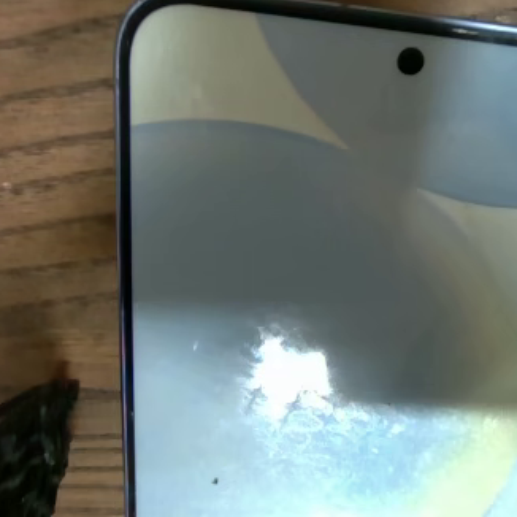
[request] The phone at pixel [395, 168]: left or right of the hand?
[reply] right
